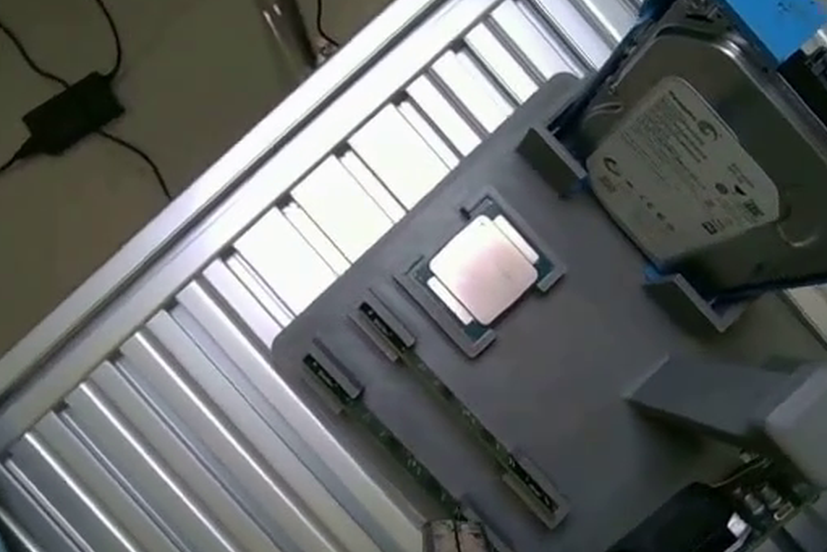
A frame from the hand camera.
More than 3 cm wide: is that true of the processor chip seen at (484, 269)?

Yes.

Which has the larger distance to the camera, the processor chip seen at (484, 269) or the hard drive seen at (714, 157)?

processor chip

